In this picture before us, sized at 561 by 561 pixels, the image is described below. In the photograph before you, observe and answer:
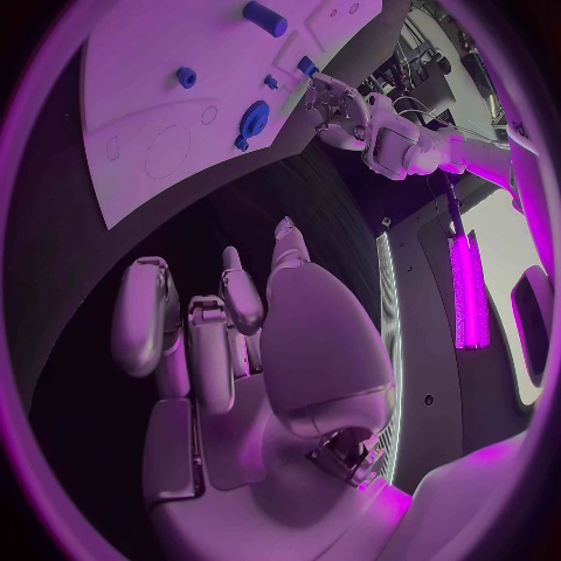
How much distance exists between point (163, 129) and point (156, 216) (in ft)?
0.464

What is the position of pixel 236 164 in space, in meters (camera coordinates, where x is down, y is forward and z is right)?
(-0.221, 0.331, -0.094)

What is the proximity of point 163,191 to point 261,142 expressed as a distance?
243 mm

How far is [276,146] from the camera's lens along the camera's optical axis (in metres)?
0.429

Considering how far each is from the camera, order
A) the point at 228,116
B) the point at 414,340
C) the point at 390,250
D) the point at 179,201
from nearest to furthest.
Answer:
the point at 228,116 → the point at 179,201 → the point at 414,340 → the point at 390,250

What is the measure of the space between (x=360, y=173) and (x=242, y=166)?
2.609 metres

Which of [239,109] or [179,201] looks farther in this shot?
[179,201]

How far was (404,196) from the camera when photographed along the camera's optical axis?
1973 millimetres

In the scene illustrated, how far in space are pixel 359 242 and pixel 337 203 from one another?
536 millimetres

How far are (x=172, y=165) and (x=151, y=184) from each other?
0.110ft

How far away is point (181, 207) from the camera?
26.7 cm

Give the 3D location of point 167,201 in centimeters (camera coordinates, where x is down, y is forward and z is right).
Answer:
(-10.6, 21.6, -18.2)

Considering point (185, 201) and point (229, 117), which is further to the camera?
point (185, 201)

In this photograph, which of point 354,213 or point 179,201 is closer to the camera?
point 179,201

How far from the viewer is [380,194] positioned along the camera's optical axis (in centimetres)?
217.9

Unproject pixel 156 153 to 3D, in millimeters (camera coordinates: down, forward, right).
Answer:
(-111, 122, -132)

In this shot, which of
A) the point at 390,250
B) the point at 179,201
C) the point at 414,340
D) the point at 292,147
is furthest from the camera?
the point at 390,250

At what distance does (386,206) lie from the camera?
2.223 metres

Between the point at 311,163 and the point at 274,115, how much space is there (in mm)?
1763

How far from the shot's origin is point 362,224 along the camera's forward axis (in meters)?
2.333

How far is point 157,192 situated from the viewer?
16.7 centimetres

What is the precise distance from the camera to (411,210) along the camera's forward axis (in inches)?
79.19

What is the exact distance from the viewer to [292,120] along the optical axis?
0.352m
